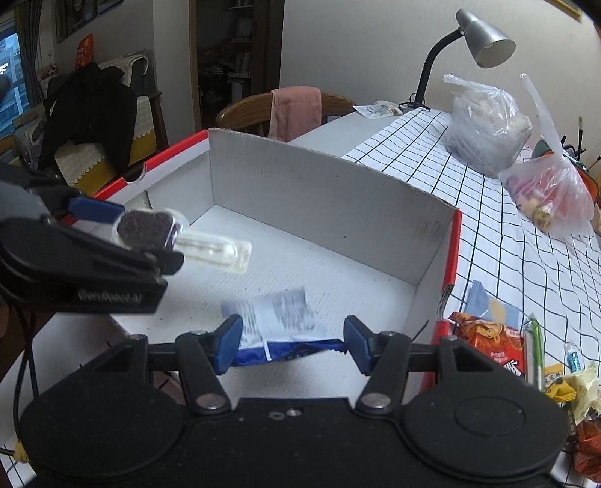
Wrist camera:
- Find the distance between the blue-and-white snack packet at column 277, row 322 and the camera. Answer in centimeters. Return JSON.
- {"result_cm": 15}
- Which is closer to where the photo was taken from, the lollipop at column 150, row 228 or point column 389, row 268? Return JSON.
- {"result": "lollipop at column 150, row 228"}
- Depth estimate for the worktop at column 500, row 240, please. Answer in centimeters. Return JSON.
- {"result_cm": 36}
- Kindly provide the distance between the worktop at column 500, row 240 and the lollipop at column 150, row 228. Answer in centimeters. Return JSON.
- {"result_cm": 47}
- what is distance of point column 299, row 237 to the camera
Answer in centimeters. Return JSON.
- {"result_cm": 33}
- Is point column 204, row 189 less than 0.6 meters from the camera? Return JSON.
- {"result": true}
